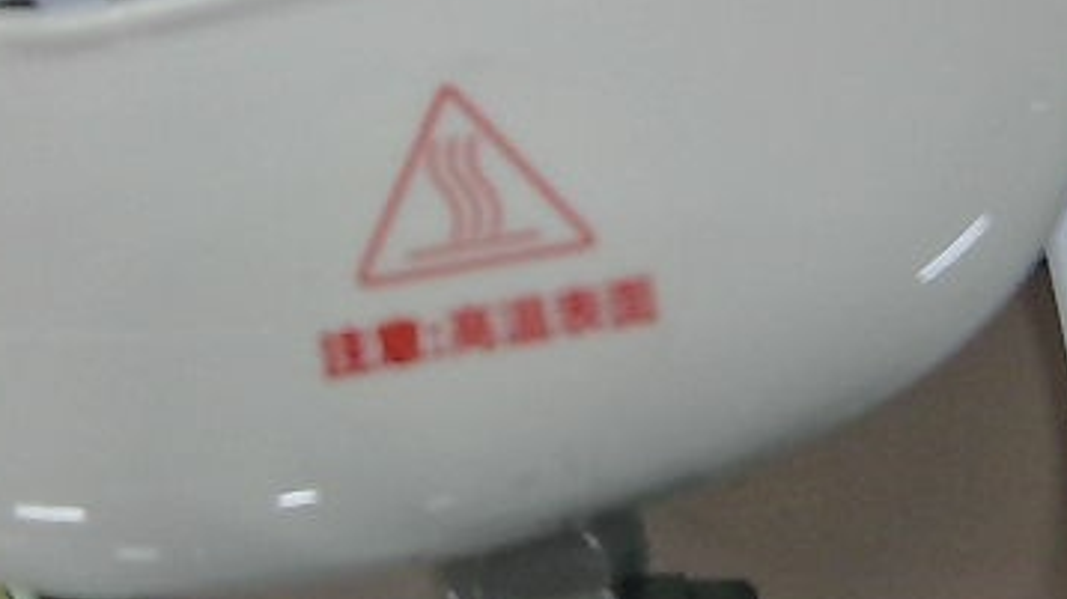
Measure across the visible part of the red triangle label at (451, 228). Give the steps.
Real size ~ 1.4 cm
Edge pixels: (392, 285), (525, 158)
Apparent size = sqrt((525 - 392)**2 + (285 - 158)**2) = 184 px
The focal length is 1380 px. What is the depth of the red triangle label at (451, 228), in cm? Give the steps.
Depth = focal length * real size / apparent size = 1380 * 1.4 / 184 = 10.5 cm
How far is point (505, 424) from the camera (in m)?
0.10
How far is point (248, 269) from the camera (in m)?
0.10
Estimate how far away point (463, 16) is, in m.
0.10
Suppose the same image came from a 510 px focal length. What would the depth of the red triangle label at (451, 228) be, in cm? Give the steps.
Depth = focal length * real size / apparent size = 510 * 1.4 / 184 = 3.9 cm
